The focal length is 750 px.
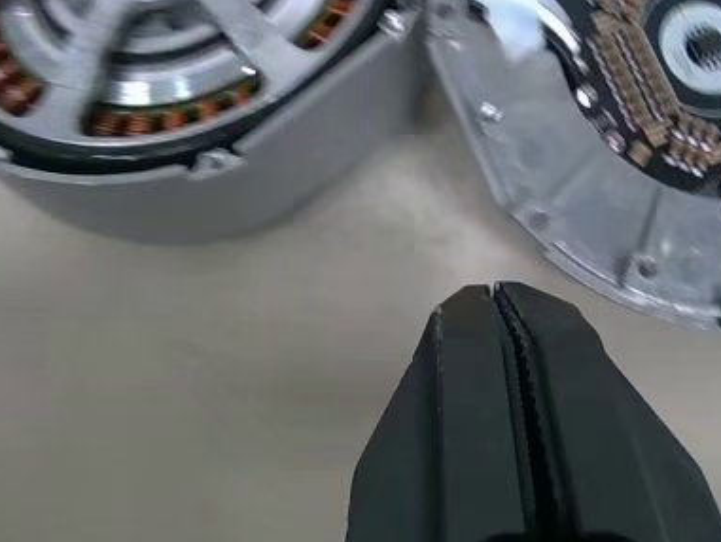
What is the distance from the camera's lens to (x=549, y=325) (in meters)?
0.08

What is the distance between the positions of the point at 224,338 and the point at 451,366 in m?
0.07

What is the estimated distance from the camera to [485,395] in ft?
0.23

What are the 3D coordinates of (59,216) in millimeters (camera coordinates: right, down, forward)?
(-55, -10, 139)

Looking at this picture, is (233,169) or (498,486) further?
(233,169)

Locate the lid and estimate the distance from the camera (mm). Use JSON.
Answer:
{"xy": [716, 55], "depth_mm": 115}

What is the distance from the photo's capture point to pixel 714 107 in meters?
0.11

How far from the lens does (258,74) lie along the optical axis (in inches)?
4.67

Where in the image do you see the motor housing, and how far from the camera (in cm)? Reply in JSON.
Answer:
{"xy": [159, 8], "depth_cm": 12.5}

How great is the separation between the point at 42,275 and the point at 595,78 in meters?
0.10

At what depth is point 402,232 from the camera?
0.14 metres

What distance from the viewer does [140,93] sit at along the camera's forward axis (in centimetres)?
12.2

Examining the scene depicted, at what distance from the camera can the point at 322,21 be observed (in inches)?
4.78

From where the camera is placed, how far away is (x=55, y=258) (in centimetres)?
14.4

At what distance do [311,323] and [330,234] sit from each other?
17 millimetres

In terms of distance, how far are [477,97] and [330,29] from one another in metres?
0.03

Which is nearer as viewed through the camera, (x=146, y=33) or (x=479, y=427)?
(x=479, y=427)

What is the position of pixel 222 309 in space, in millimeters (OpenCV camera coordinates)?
(-25, 7, 137)

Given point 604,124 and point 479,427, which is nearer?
point 479,427
